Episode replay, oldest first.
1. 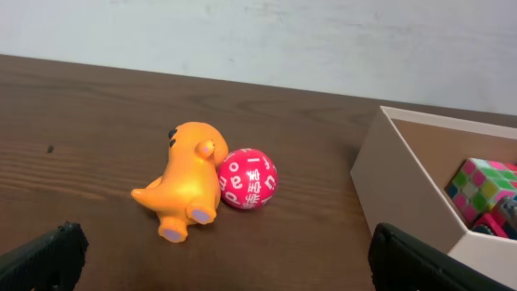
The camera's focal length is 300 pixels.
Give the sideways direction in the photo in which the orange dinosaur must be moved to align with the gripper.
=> Right
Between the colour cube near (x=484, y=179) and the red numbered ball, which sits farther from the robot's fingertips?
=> The colour cube
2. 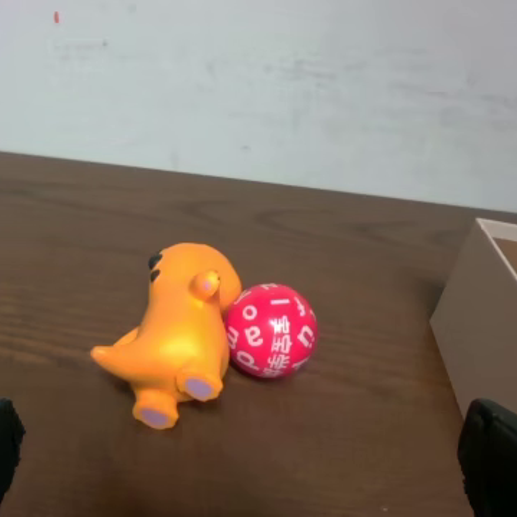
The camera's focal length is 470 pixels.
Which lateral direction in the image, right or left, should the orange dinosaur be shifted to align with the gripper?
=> Right
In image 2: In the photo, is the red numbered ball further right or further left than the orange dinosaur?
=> Right
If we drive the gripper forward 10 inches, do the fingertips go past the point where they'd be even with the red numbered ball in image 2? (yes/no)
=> Yes
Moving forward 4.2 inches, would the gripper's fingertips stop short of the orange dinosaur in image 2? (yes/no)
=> Yes
